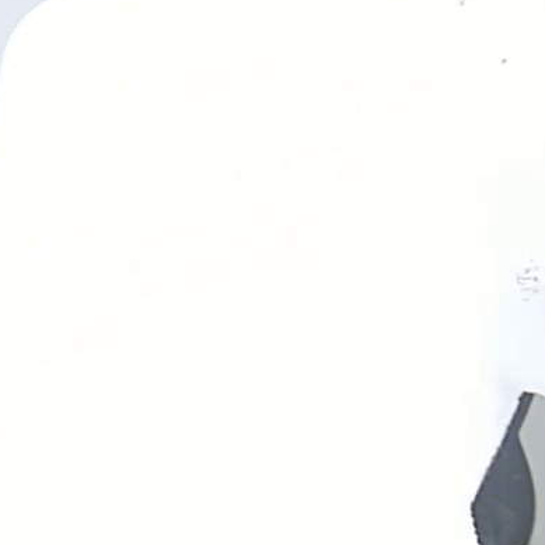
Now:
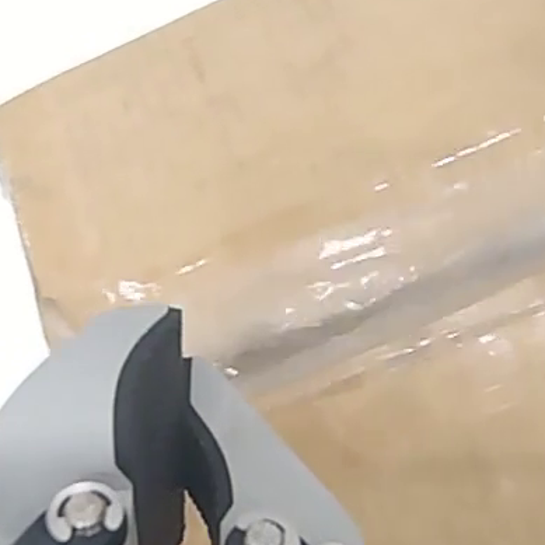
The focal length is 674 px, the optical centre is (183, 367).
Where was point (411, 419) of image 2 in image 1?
out of view
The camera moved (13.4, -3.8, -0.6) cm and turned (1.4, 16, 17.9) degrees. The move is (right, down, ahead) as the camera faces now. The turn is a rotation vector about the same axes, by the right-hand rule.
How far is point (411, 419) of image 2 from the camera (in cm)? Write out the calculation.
Match in image 1: out of view, so can't triangulate
Depth by eye: about 17.8 cm
